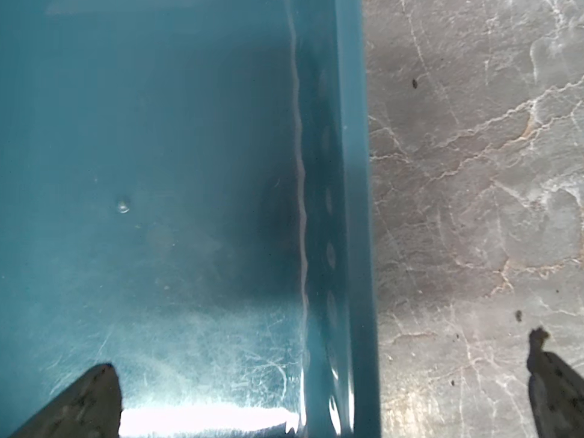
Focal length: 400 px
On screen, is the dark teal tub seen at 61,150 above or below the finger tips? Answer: above
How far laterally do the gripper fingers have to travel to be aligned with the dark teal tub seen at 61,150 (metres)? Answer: 0.098 left
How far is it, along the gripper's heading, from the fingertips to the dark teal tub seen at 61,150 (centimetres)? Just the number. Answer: 7.5
